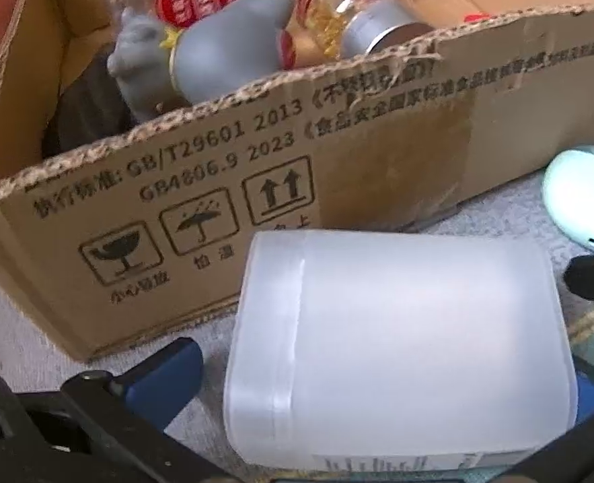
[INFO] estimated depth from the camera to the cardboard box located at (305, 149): 13 cm.
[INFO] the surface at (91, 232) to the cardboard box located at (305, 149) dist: 6 cm.
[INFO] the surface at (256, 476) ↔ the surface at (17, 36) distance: 20 cm.
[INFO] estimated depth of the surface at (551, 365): 11 cm.
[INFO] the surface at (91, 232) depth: 12 cm.
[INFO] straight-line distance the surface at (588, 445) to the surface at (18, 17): 26 cm.
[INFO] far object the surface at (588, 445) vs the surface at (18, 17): The surface at (18, 17).
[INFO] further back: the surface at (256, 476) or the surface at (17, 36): The surface at (17, 36).
